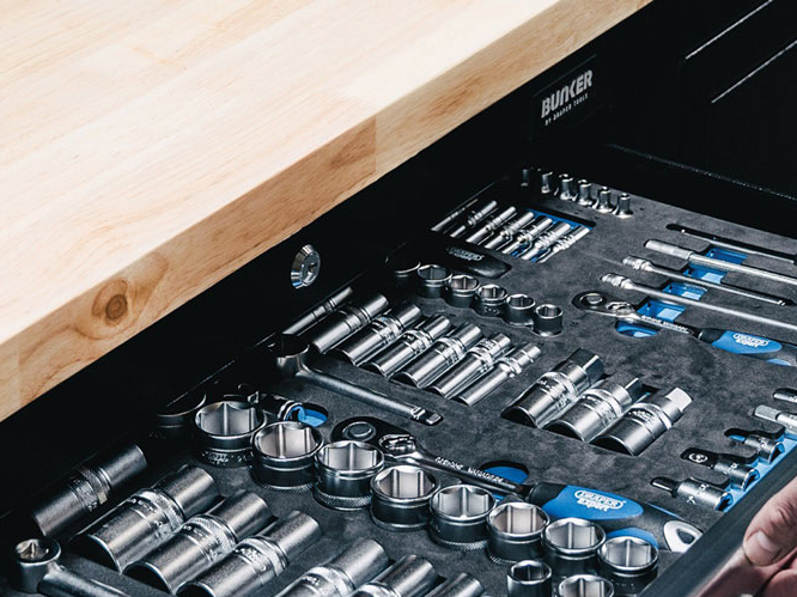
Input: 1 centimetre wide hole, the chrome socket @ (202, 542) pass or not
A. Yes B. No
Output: B. No
